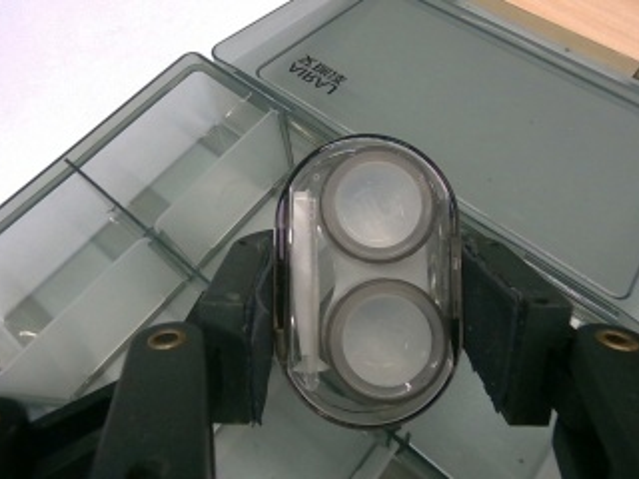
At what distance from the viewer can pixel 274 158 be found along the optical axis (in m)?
0.176

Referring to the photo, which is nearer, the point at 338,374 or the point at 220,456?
the point at 338,374

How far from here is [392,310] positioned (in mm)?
80

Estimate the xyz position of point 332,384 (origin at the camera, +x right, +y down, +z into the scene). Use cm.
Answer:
(0.2, 2.7, 8.1)

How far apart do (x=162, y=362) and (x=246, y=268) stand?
23 mm

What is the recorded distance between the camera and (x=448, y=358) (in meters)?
0.079

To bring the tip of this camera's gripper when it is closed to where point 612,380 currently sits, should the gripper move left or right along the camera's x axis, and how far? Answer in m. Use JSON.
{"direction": "right", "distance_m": 0.027}

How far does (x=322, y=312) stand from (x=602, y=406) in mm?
46

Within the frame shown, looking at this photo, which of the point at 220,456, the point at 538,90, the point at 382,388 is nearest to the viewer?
the point at 382,388

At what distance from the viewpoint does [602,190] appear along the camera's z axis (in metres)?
0.177

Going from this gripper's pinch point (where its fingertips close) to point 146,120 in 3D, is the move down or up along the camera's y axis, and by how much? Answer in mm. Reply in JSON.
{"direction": "up", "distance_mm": 53}

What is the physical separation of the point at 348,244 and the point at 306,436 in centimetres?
9.7

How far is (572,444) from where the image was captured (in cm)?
6.2

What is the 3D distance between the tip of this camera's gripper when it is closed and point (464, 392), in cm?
7.6

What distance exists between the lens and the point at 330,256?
0.274 feet

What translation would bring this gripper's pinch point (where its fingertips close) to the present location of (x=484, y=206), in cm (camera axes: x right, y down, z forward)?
(5.6, -2.0, 6.2)

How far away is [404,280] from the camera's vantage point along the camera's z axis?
0.269 feet

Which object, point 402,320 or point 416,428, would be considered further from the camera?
point 416,428

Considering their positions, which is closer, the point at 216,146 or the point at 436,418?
the point at 436,418

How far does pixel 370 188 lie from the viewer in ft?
0.271

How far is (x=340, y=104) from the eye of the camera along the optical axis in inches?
7.68

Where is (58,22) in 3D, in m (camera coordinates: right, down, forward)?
(-0.146, -0.122, 0.244)

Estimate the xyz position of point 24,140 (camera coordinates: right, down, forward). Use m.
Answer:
(-0.142, -0.048, 0.211)

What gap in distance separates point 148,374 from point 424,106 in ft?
0.576

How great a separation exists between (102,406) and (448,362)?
0.058 m

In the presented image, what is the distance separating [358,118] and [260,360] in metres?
0.141

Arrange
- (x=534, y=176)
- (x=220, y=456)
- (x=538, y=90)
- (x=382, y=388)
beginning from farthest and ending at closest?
1. (x=538, y=90)
2. (x=534, y=176)
3. (x=220, y=456)
4. (x=382, y=388)
